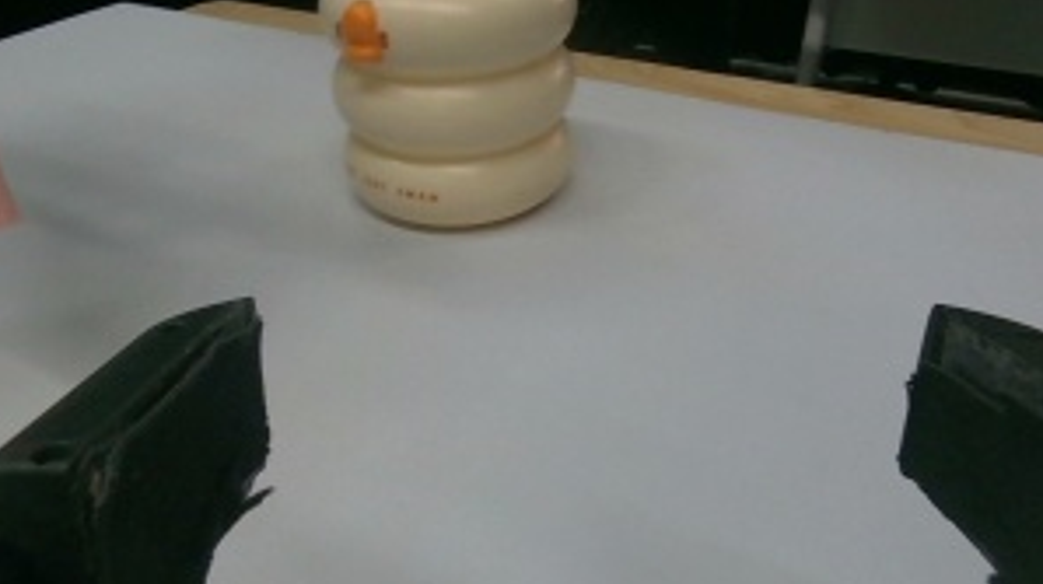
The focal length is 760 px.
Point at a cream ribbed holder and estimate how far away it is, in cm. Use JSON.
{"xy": [449, 12], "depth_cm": 26.7}
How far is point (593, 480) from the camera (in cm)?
21.2
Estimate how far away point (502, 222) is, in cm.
32.7
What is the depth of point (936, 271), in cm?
28.6
